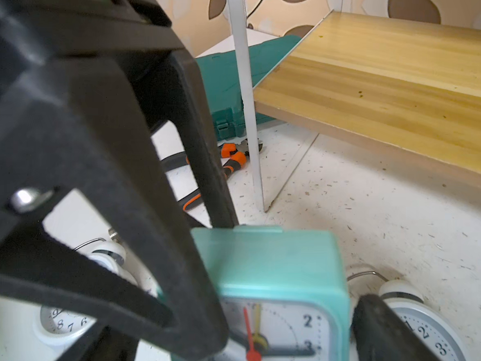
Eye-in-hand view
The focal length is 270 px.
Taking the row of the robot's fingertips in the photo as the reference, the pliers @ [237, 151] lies above it.
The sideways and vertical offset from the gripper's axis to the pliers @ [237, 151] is 1.1 cm left and 8.8 cm down.
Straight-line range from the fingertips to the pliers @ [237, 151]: 32.7 cm.
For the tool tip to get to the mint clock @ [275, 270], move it 1.0 cm right, 1.9 cm up and 0.1 cm forward.
